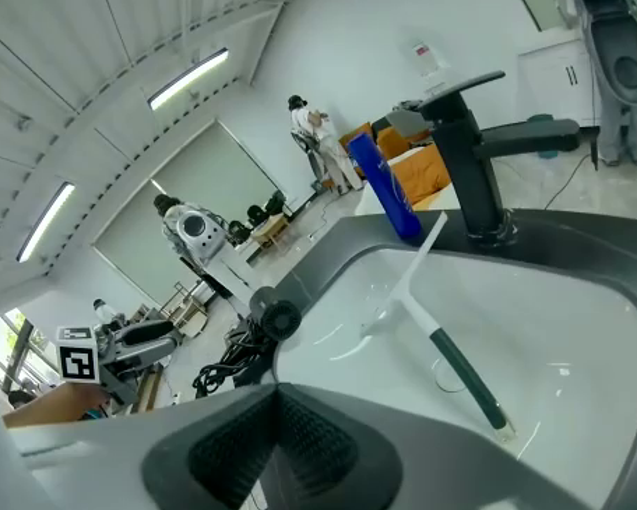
[INFO] the spot at (218,98) depth from viewpoint: 3.51 m
[INFO] the spot at (254,148) depth from viewpoint: 4.03 m
[INFO] the spot at (428,340) depth from viewpoint: 0.34 m
[INFO] the spot at (368,352) depth from viewpoint: 0.35 m
[INFO] the spot at (115,266) depth from viewpoint: 2.92 m
[INFO] the spot at (335,143) depth from viewpoint: 3.06 m
[INFO] viewer distance to the spot at (218,101): 3.52 m
[INFO] Distance (the spot at (254,148), the spot at (428,340)): 4.61 m
